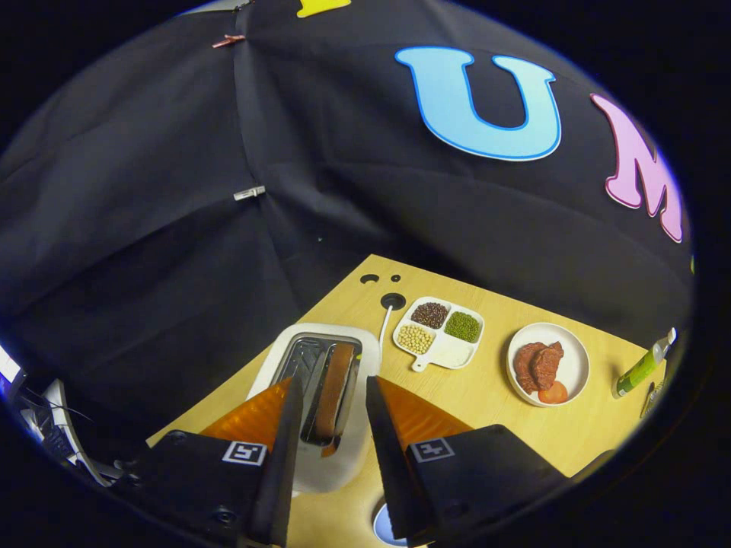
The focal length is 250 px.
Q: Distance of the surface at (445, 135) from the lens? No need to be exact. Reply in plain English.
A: 41 cm or so.
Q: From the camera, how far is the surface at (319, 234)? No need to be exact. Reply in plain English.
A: Depth: 81 cm.
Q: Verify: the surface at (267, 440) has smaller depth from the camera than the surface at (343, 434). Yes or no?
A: yes
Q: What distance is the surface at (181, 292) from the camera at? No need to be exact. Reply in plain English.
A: The depth is 57 cm.
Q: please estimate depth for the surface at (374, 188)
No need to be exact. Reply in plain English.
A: It's about 59 cm away.
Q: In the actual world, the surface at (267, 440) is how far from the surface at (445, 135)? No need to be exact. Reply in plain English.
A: About 56 cm.
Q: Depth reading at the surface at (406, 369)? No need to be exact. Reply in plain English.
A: It's roughly 39 cm from the lens.
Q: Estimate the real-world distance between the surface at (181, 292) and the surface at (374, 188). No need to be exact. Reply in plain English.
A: roughly 63 cm
